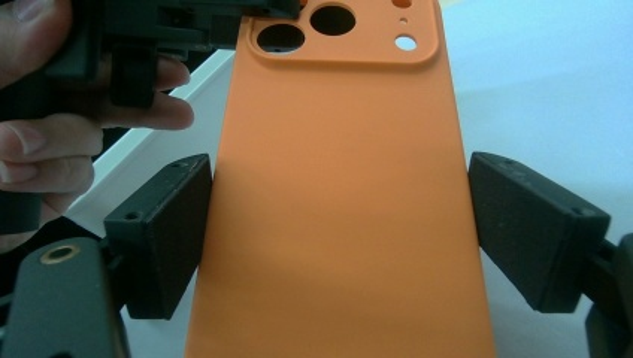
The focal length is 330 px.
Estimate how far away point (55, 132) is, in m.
0.119
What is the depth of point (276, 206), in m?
0.081
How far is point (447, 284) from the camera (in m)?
0.074
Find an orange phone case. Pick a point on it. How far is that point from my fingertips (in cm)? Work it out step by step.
Where the fingertips would meet: pixel (341, 203), depth ≈ 11.2 cm
Orange phone case: pixel (341, 276), depth ≈ 7.5 cm
Ahead = object depth − fingertip depth = 7.5 − 11.2 = -3.7 cm
Right of the fingertips ≈ -0.3 cm
Down from the fingertips ≈ 1.4 cm
Straight-line distance = √(ahead² + right² + down²) = √((-3.7)² + (-0.3)² + 1.4²) = 4.0 cm
